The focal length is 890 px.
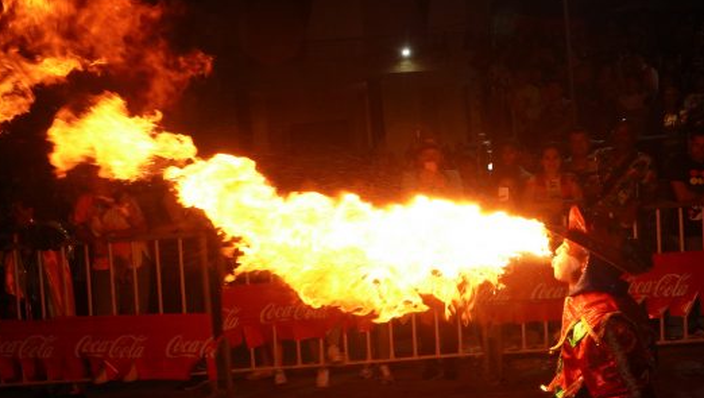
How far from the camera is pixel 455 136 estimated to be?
16.0 m

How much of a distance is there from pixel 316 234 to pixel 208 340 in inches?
113

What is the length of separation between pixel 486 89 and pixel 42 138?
22.2 feet

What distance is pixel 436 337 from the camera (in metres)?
7.47

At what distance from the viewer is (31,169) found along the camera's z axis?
45.2 feet

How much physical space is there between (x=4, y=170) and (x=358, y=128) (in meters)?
6.17

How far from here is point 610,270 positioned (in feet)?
10.6

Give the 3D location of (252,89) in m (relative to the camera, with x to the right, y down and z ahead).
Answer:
(-1.76, -1.95, 16.10)

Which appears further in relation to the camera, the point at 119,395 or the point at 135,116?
the point at 119,395

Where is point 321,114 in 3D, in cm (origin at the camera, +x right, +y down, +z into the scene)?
(-56, -159, 1679)

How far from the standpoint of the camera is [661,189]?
8303 millimetres

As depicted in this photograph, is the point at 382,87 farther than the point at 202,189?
Yes

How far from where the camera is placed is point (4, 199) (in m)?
12.1

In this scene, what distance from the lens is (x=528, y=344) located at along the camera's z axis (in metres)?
7.82

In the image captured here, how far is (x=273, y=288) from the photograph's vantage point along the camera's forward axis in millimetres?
7419

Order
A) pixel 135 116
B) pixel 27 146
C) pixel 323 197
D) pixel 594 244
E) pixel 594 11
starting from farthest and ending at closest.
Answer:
pixel 27 146, pixel 594 11, pixel 135 116, pixel 323 197, pixel 594 244

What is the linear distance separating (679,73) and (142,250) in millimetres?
7692

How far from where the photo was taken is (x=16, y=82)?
21.7 feet

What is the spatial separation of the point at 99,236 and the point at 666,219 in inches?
195

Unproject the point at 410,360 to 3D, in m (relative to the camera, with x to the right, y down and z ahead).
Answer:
(0.50, 1.39, 7.58)

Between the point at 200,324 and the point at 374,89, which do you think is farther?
the point at 374,89

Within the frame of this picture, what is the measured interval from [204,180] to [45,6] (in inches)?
81.8

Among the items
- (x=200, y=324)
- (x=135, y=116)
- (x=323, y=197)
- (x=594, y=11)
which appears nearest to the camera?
(x=323, y=197)
